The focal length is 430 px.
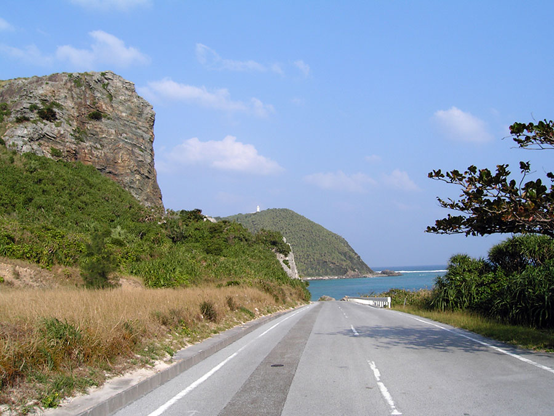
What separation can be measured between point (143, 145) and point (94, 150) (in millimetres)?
8509

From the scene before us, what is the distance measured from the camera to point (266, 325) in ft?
66.6

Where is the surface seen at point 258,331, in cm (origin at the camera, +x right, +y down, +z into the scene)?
(-78, 511, 1767)

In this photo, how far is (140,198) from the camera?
58.4 metres

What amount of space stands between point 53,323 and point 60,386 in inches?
61.8

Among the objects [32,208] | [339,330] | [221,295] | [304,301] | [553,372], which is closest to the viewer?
[553,372]

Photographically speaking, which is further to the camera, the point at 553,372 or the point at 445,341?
the point at 445,341

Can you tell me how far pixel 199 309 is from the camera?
603 inches

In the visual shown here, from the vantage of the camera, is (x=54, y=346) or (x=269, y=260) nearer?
(x=54, y=346)

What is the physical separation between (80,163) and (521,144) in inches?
2049

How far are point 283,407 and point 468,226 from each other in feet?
23.3

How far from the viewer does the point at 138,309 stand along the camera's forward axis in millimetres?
11523

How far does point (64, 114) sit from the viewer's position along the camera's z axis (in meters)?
54.5

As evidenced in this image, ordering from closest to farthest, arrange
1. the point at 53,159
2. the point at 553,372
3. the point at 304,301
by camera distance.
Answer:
1. the point at 553,372
2. the point at 53,159
3. the point at 304,301

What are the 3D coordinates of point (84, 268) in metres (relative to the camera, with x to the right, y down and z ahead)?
(-9.37, 2.93, 20.67)

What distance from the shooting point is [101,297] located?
12.2m

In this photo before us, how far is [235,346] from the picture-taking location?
13.1 metres

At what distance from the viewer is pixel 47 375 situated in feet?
20.7

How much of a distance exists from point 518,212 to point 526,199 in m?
0.85

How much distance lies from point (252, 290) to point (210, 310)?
12.8 m

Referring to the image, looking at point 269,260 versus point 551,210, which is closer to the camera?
point 551,210

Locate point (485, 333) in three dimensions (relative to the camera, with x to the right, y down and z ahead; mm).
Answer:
(7154, 4278, 14578)

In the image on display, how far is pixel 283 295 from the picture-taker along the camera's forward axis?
41000 mm
